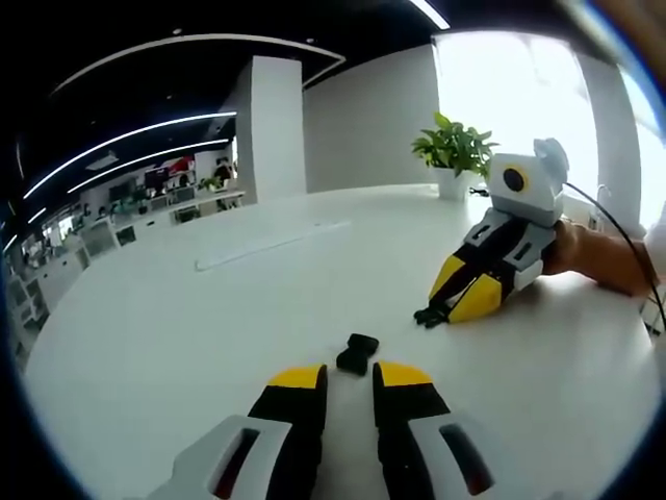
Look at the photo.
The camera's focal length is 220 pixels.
Question: How much more depth does point (332, 170) have than point (315, 280)?
A. 263cm
B. 132cm
Answer: A

Question: What depth would a depth sensor at the camera report for point (421, 210)?
A. 56cm
B. 101cm
Answer: A

Question: Which is nearer to the camera, would you say: point (313, 375) or point (395, 149)?
A. point (395, 149)
B. point (313, 375)
Answer: B

Question: Distance of point (240, 98) relative to point (407, 85)?
A. 192cm
B. 298cm
Answer: A

Question: please estimate depth for point (407, 85)
A. 174cm
B. 109cm
Answer: A

Question: So how far is point (313, 375) from point (332, 170)?
A. 307cm
B. 455cm
Answer: A

Question: distance point (395, 149) and point (315, 280)
A. 56cm
B. 237cm
C. 115cm
D. 27cm
Answer: B

Question: Report the depth value at point (240, 98).
A. 188cm
B. 320cm
C. 110cm
D. 546cm
Answer: A

